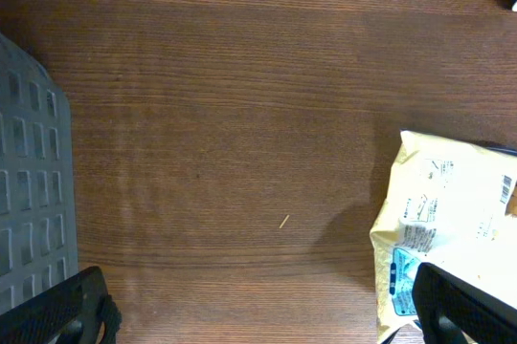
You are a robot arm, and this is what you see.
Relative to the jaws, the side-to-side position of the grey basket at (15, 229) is 7 inches left.
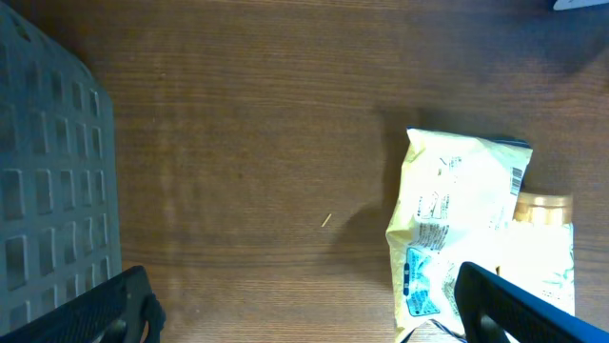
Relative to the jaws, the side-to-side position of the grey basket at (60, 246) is 7 inches left.
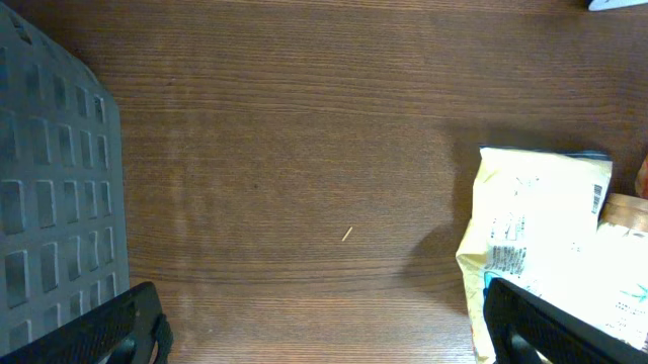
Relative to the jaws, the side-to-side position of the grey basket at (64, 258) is 6 inches left.
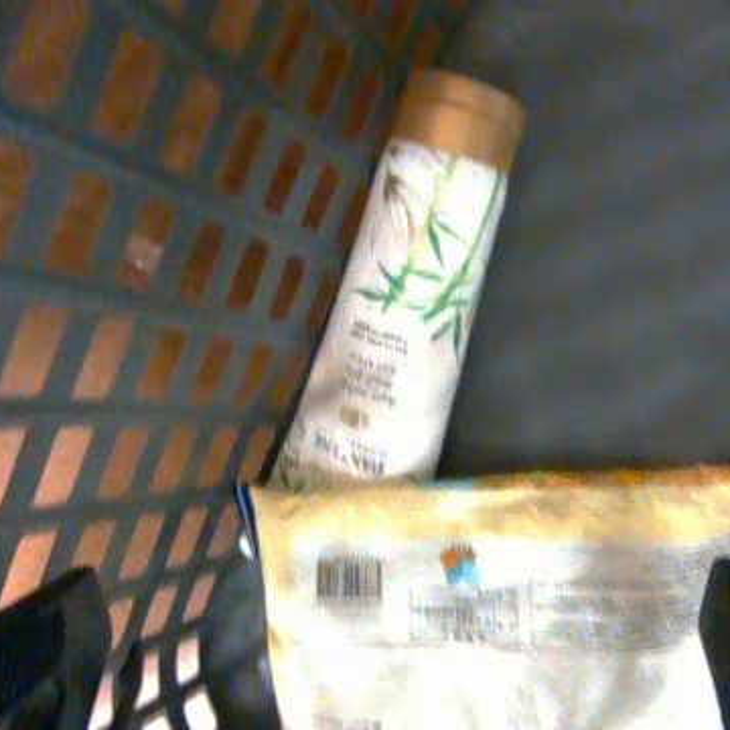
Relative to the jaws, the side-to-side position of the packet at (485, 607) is 1 inch right.
